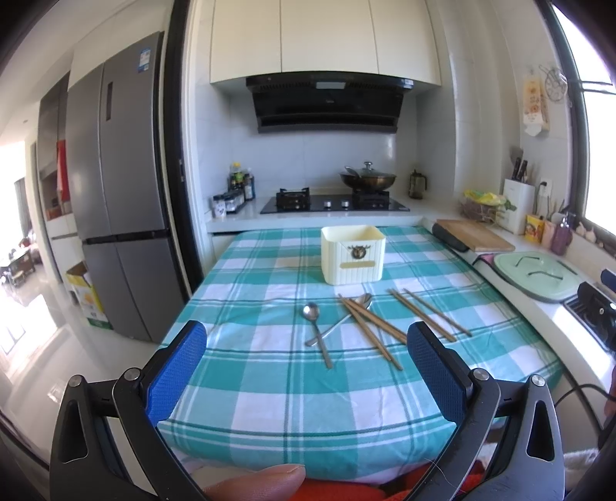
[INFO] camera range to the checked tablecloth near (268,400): 321 millimeters
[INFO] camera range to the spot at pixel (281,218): 1054 millimeters
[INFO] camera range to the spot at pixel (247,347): 436 millimeters
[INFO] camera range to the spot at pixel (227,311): 538 millimeters
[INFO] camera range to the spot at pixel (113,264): 1092 millimeters
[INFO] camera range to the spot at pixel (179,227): 987 millimeters
